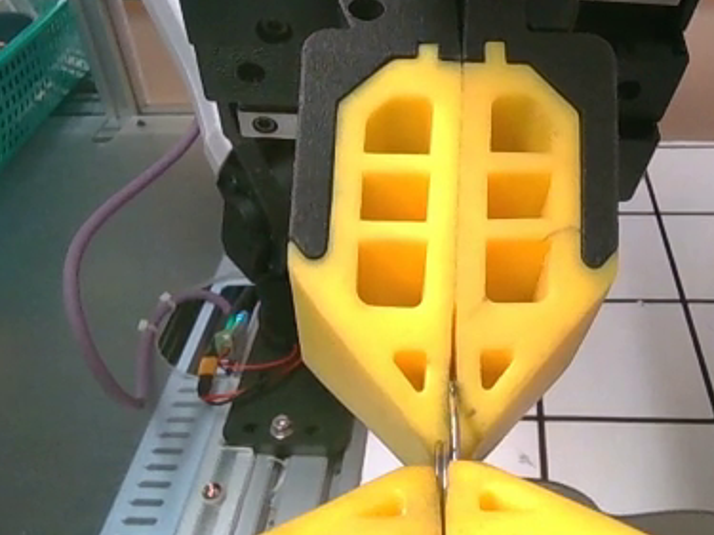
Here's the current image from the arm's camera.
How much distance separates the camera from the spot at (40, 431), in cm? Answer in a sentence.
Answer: The spot at (40, 431) has a depth from the camera of 46.2 centimeters.
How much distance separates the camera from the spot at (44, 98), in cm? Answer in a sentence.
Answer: The spot at (44, 98) has a depth from the camera of 74.7 centimeters.
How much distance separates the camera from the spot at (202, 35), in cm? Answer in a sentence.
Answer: The spot at (202, 35) has a depth from the camera of 14.6 centimeters.
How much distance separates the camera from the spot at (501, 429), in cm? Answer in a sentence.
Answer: The spot at (501, 429) has a depth from the camera of 11.3 centimeters.
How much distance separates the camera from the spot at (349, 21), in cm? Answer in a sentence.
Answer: The spot at (349, 21) has a depth from the camera of 12.4 centimeters.
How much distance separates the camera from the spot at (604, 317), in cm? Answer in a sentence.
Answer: The spot at (604, 317) has a depth from the camera of 48.1 centimeters.
